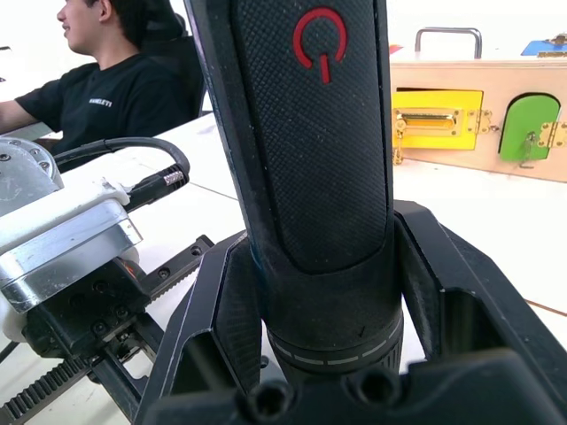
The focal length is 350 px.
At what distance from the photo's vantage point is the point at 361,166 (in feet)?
0.215

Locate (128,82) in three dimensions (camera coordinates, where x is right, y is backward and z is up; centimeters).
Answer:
(-39.1, -85.9, 31.7)

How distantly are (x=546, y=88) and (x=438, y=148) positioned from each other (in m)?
0.108

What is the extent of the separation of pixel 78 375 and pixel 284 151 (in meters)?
0.134

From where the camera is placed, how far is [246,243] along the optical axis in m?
0.085

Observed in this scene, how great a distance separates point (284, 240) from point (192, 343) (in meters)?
0.026

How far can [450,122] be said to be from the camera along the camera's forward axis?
1.202ft

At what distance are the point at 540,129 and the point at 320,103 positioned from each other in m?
0.354

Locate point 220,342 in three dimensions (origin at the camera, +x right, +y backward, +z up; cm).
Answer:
(-1.2, -6.2, -2.4)

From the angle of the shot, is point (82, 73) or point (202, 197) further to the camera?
point (82, 73)

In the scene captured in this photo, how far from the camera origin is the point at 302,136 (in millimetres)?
62

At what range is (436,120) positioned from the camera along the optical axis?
0.373 m

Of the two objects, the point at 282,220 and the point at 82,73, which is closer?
the point at 282,220

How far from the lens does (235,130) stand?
0.063 m

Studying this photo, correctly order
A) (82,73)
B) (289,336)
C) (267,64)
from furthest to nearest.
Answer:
(82,73), (289,336), (267,64)

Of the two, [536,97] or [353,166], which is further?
[536,97]

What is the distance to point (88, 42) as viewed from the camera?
89.2cm

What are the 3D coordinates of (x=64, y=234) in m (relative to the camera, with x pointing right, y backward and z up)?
(-0.063, -0.098, -0.007)

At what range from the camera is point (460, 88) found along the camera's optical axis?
0.351 m

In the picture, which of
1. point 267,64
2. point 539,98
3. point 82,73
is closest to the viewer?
point 267,64

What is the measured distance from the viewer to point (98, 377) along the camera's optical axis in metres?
0.134

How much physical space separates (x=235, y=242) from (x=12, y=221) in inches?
2.47

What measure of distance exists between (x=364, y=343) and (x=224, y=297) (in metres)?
0.038
